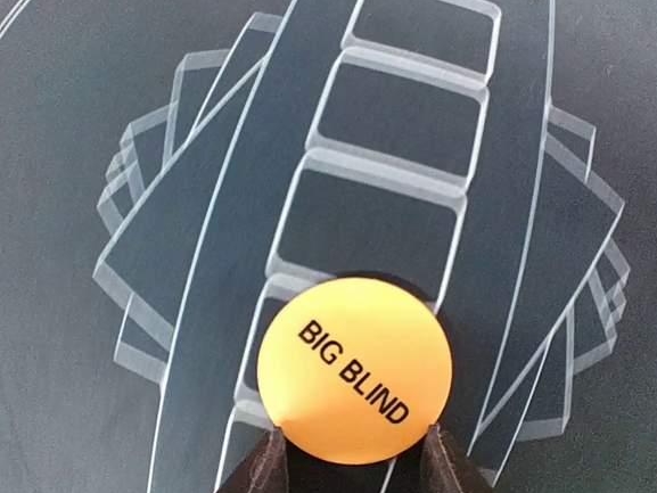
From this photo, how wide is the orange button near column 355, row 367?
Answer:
48mm
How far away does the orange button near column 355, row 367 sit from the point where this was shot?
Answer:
91mm
